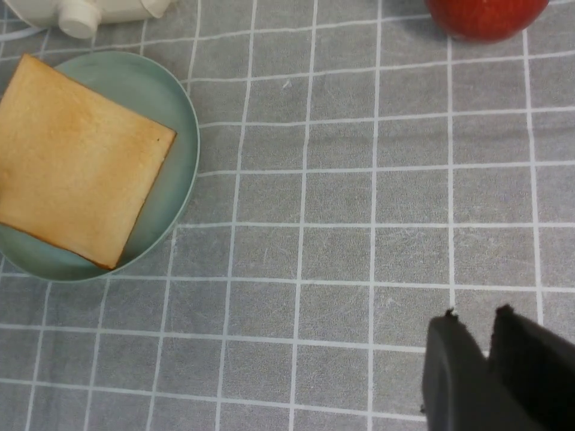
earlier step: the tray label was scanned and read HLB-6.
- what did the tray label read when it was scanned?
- it read HLB-6.
- what is distance of the surface at (208,409) to the camera
In millimeters, please. A rough figure will do. Answer in JSON.
- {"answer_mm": 372}
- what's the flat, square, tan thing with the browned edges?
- it looks like a slice of bread or toast.
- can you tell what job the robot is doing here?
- not for sure, but it may be some kind of food handling or table setting, since there's a slice of what looks like bread on a plate.
- Is the surface at (442,313) farther from the camera than the surface at (254,32), or is it the other way around? Answer in JSON.
- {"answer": "surface at (254,32)"}
- I need the actual distance from the surface at (113,56) to the surface at (447,200), not the on-screen one. In millimeters, please. A rough figure will do. Answer in JSON.
- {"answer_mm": 294}
- More than 820 mm between the camera and the mint-green plate at (179,156)? Answer in JSON.
- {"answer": false}
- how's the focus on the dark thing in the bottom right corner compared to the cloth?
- the dark thing is blurry, while the cloth is fairly sharp.
